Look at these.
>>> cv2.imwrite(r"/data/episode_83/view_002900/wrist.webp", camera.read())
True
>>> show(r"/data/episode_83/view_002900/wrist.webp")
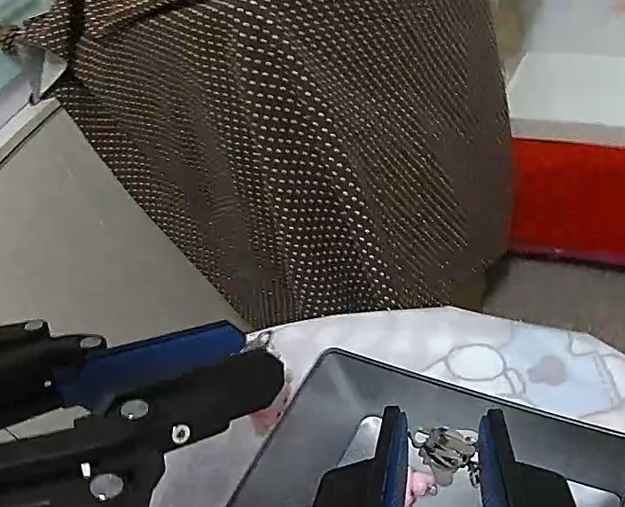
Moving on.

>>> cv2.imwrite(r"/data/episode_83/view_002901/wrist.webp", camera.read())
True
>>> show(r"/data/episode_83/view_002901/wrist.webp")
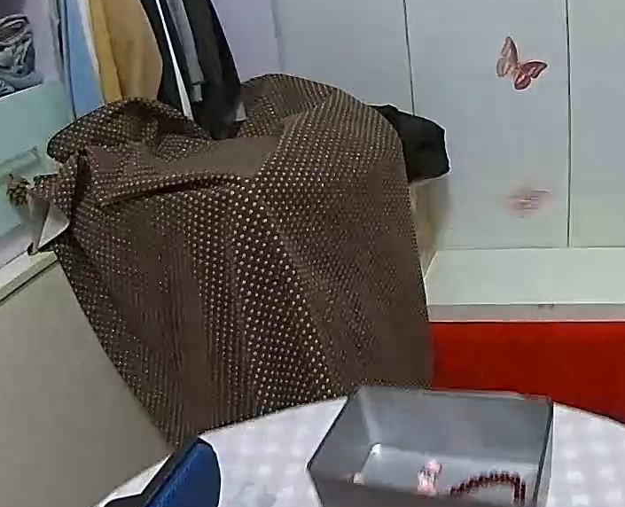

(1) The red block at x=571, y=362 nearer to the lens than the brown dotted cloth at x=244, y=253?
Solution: No.
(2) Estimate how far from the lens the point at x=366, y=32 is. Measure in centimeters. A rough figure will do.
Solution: It's about 133 cm away.
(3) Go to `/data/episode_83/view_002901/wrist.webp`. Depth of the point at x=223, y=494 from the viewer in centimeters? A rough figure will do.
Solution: 41 cm, roughly.
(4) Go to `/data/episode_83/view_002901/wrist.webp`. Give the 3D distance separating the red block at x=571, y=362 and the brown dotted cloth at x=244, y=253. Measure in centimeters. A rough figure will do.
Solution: Around 79 cm.
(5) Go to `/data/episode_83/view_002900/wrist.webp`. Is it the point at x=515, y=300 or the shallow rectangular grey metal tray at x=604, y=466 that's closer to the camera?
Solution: It's the shallow rectangular grey metal tray at x=604, y=466.
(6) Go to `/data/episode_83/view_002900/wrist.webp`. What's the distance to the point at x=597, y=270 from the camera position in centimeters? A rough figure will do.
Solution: Roughly 111 cm from the viewpoint.
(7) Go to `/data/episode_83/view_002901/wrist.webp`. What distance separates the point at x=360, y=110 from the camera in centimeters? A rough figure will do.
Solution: Maybe 108 cm.
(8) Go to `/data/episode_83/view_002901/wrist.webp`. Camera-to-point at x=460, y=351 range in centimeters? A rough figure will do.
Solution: Around 120 cm.
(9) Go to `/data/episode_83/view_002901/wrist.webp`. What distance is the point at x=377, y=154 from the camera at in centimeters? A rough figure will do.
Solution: The camera is 100 cm from the point at x=377, y=154.
